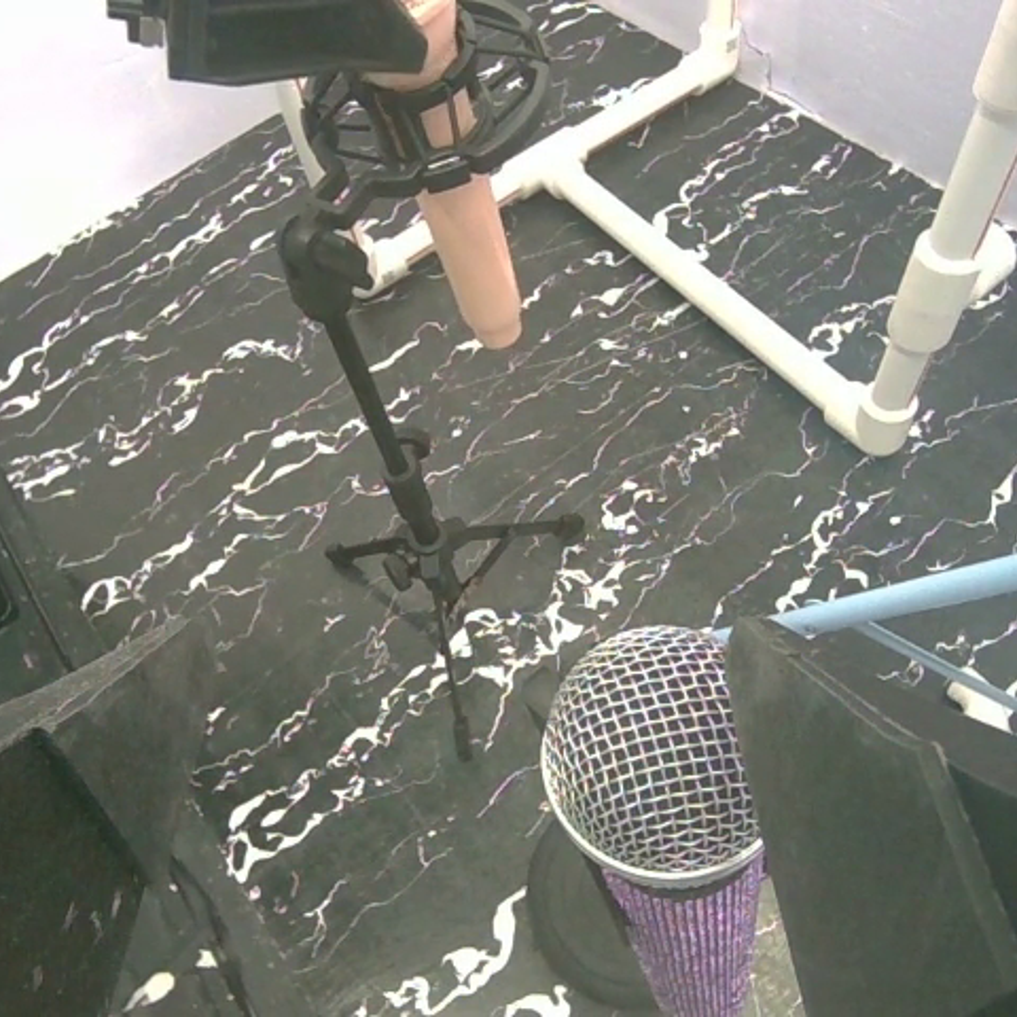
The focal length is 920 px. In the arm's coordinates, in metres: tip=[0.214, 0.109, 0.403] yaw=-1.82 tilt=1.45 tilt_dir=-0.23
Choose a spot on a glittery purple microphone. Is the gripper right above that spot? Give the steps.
Glittery purple microphone: at (645, 774)
Where the gripper would land: (583, 956)
Error right in the image ≈ 0.028 m
Error up in the image ≈ -0.012 m (measured in the arm's xy plane; from this camera angle, the point appears above the landing spot)
Image right, in the arm's axes = (cos(yaw), sin(yaw)) = (cos(-1.82), sin(-1.82)) = (-0.247, -0.969)
Image up, in the arm's axes = (-sin(yaw), cos(yaw)) = (0.969, -0.247)
Move = error right · image right + error up · image up = 0.028 · (-0.247, -0.969) + (-0.012) · (0.969, -0.247) = (-0.019, -0.024) m
Target = tip + move = (0.214, 0.109) + (-0.019, -0.024) = (0.195, 0.085) m
Distance to move = √((-0.019)² + (-0.024)²) = 0.031 m
Lined up (within 0.02 m)? 0.031 ≥ 0.02, so no
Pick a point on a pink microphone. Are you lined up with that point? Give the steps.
Pink microphone: at (462, 221)
Where the gripper would land: (583, 956)
Error right in the image ≈ -0.020 m
Error up in the image ≈ 0.247 m
Image right, in the arm's axes = (cos(yaw), sin(yaw)) = (cos(-1.82), sin(-1.82)) = (-0.247, -0.969)
Image up, in the arm's axes = (-sin(yaw), cos(yaw)) = (0.969, -0.247)
Move = error right · image right + error up · image up = -0.020 · (-0.247, -0.969) + 0.247 · (0.969, -0.247) = (0.244, -0.042) m
Target = tip + move = (0.214, 0.109) + (0.244, -0.042) = (0.458, 0.067) m
Distance to move = √(0.244² + (-0.042)²) = 0.248 m
Lined up (within 0.02 m)? 0.248 ≥ 0.02, so no
